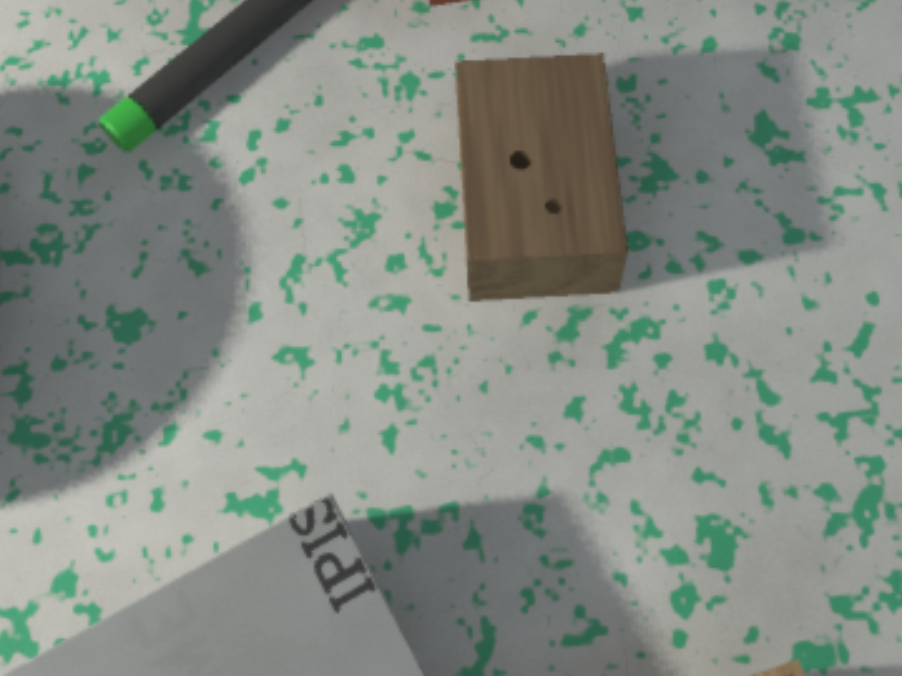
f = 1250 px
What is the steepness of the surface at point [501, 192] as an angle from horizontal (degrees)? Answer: ~0 degrees
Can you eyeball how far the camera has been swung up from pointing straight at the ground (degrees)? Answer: ~22 degrees
